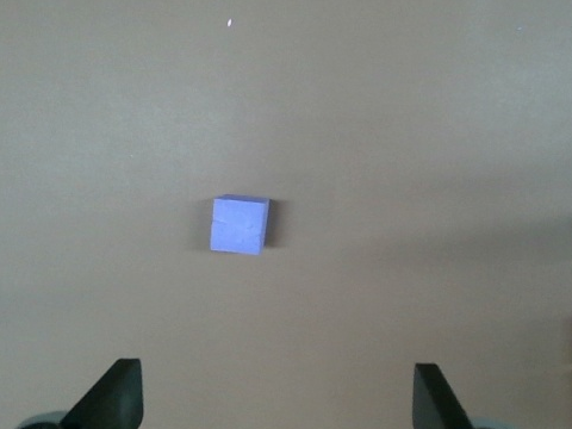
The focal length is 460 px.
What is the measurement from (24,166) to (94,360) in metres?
0.273

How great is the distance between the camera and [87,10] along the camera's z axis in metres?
0.577

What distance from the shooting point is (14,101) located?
1.956 feet

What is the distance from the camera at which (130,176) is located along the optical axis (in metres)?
0.601

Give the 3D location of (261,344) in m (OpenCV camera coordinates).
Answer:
(-0.032, 0.175, 0.622)

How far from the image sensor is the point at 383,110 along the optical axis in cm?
57.4

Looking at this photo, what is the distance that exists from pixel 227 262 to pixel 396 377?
27.5 cm

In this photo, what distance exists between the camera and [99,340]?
63.2cm

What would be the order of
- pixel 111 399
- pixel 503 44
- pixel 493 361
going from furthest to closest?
pixel 493 361 → pixel 503 44 → pixel 111 399

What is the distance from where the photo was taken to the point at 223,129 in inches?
23.11

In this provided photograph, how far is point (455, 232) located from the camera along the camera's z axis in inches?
23.20

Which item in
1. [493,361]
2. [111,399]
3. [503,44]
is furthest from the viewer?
[493,361]

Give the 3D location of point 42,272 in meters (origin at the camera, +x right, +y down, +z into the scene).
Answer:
(-0.322, 0.076, 0.624)

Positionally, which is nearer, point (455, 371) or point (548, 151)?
point (548, 151)

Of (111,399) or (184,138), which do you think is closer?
(111,399)

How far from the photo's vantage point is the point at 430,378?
5.33 inches

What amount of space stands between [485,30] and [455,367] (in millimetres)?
438

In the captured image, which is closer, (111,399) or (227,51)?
(111,399)

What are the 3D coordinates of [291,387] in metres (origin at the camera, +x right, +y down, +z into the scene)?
(0.008, 0.235, 0.627)

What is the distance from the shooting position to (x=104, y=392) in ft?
0.421

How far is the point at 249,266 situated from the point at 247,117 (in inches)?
7.54

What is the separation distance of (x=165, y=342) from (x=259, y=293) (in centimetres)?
14.5

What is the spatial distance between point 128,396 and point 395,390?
21.58 inches
